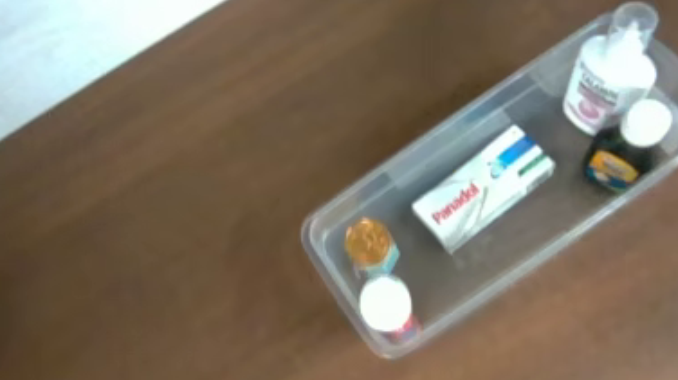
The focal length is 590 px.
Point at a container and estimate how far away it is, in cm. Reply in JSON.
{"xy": [458, 280], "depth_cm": 53.2}
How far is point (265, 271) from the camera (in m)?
0.57
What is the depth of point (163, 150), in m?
0.64
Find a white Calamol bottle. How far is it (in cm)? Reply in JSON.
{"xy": [615, 72], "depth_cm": 45.4}
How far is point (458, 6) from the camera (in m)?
0.62
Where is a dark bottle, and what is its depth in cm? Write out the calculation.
Position in the image: (619, 161)
Endpoints: (614, 126), (650, 169)
Size in the image = sqrt((650 - 614)^2 + (169 - 126)^2) = 56 px
Real size ≈ 4.6 cm
Distance = focal length * real size / size in the image = 590 * 4.6 / 56 = 48.5 cm
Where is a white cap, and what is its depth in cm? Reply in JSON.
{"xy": [648, 123], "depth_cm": 42.0}
